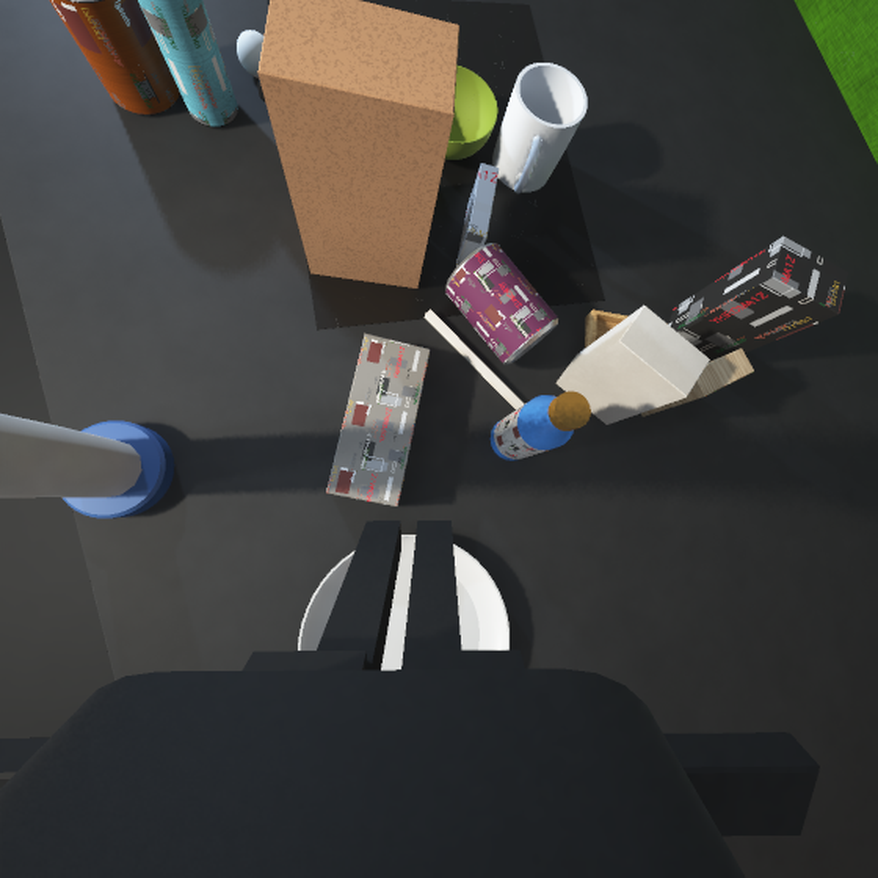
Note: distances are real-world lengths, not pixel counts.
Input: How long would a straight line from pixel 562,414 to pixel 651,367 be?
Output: 11.1 centimeters
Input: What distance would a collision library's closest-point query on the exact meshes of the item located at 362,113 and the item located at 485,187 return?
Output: 4.4 centimeters
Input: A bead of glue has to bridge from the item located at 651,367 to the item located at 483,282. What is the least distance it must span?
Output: 4.5 centimeters
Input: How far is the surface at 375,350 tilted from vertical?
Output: 90 deg
